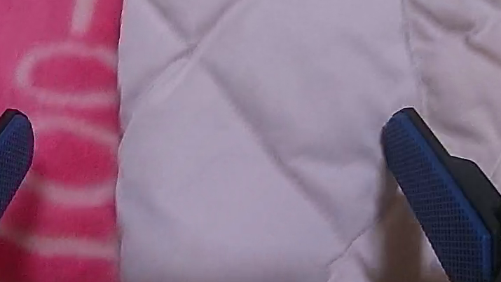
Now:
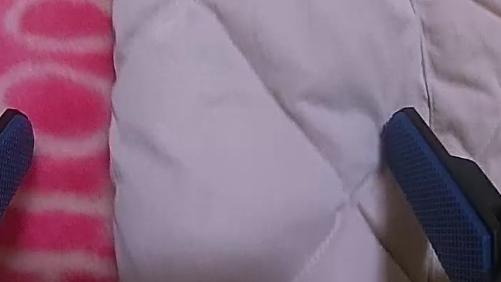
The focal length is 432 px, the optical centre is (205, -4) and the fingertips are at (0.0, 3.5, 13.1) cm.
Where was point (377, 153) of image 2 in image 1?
[374, 201]
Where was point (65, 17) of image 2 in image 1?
[73, 73]
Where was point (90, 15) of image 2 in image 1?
[97, 71]
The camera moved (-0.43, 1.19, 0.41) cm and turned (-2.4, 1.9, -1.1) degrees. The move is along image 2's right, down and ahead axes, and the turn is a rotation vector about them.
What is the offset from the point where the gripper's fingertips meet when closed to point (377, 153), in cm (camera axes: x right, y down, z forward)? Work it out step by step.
In image 1: (374, 201)
Lens distortion: too large to triangulate
Depth ~ 9.7 cm
Right of the camera ~ 4.3 cm
Down from the camera ~ 3.9 cm
Offset = (right, down, depth) - fingertips = (4.3, 3.9, 9.7) - (0.0, 3.5, 13.1) = (4.3, 0.4, -3.4) cm
Between the fingers? maybe
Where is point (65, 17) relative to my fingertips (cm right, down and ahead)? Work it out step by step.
In image 1: (73, 73)
Lens distortion: small
Without the rotation = (73, 73) rotated by (2.4, -1.9, 1.1) degrees = (57, 52)
Disparity in y = 52 - 17 = 35 px
Pixels from centre = 52 - (-4) = 56 px
Depth = (focal length * move down - pixels from centre * move ahead) / disparity = (432 * 1.19 - 56 * 0.41) / 35 = (514.08 - 22.96) / 35 = 491.12 / 35 = 14.0 cm
Right of the camera ~ -4.7 cm
Down from the camera ~ 0.7 cm
Offset = (right, down, depth) - fingertips = (-4.7, 0.7, 14.0) - (0.0, 3.5, 13.1) = (-4.7, -2.8, 0.9) cm
Between the fingers? no
